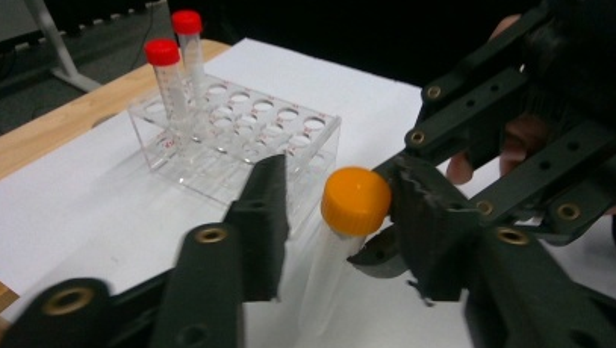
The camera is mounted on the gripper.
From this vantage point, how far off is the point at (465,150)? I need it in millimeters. 150 millimeters.
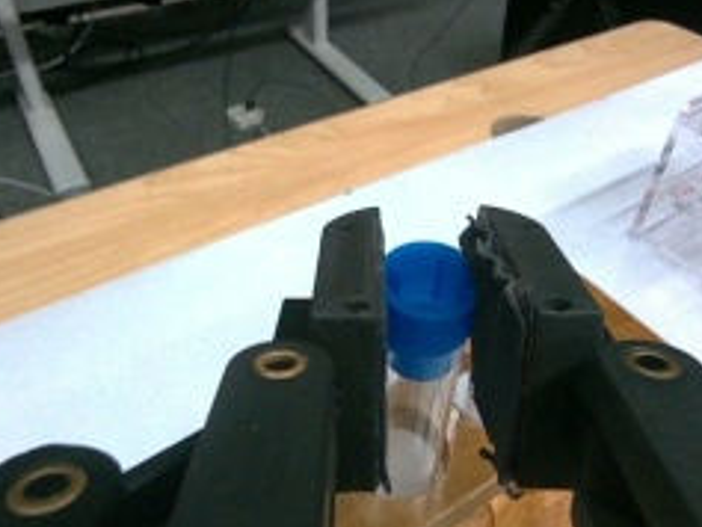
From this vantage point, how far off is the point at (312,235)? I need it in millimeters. 317 millimeters.
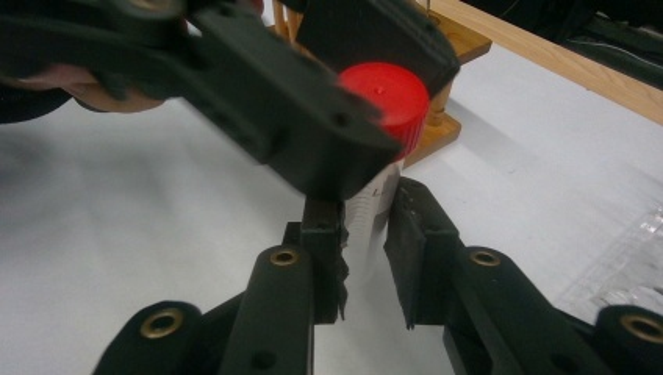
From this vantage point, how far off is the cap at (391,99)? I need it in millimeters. 62 millimeters.
